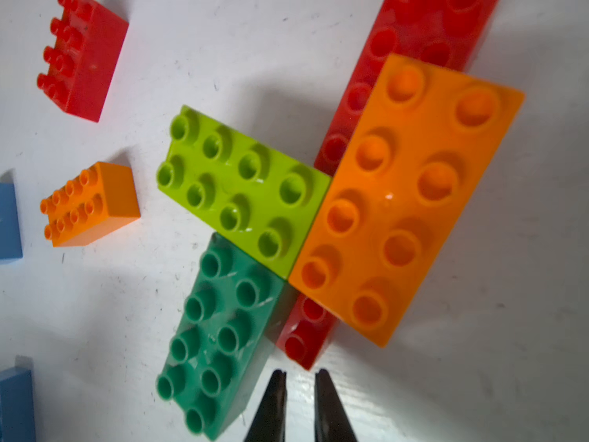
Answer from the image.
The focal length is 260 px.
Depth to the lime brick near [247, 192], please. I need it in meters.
0.085 meters
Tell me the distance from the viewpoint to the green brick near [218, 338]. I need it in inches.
3.4 inches
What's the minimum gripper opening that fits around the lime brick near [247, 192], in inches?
1.2 inches
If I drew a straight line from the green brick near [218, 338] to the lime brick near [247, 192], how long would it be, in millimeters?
45 millimeters
